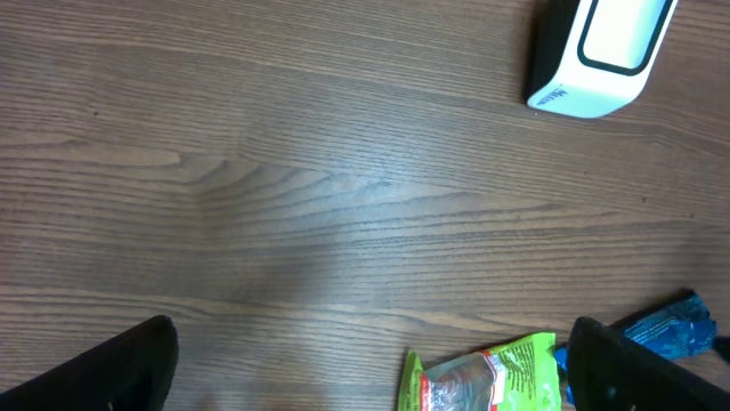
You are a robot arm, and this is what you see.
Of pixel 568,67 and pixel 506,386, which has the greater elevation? Pixel 568,67.
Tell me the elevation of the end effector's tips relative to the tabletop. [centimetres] 24.8 centimeters.
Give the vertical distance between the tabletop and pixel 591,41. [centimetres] 6.8 centimeters.
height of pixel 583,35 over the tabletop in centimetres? 6.8 centimeters.
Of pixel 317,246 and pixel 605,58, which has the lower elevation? Pixel 317,246.
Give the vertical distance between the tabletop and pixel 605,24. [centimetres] 7.1 centimeters.
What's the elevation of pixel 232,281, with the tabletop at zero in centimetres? 0.0 centimeters.
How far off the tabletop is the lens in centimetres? 34.2 centimeters.
